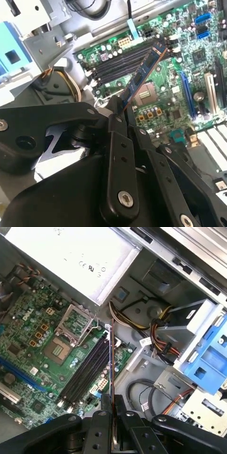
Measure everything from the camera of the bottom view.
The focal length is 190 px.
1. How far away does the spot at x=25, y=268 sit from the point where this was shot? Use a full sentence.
From the lens, the spot at x=25, y=268 is about 27.4 centimetres away.
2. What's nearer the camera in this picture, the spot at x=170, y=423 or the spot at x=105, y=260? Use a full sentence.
Between the spot at x=170, y=423 and the spot at x=105, y=260, the one that comes first in depth is the spot at x=170, y=423.
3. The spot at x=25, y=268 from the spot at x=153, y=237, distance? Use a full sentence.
The vector from the spot at x=25, y=268 to the spot at x=153, y=237 has a length of 19.0 centimetres.
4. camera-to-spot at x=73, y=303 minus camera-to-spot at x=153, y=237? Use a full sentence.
The distance from the camera to the spot at x=73, y=303 exceeds that to the spot at x=153, y=237 by 14.7 centimetres.
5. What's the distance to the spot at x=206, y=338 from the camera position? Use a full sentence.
The depth of the spot at x=206, y=338 is 21.5 centimetres.
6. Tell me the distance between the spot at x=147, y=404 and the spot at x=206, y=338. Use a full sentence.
The real-world distance between the spot at x=147, y=404 and the spot at x=206, y=338 is approximately 20.4 centimetres.
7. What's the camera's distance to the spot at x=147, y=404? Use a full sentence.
The image puts the spot at x=147, y=404 at a depth of 37.0 centimetres.
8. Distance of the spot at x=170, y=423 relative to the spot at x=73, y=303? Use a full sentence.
The distance from the spot at x=73, y=303 to the spot at x=170, y=423 is 28.8 centimetres.
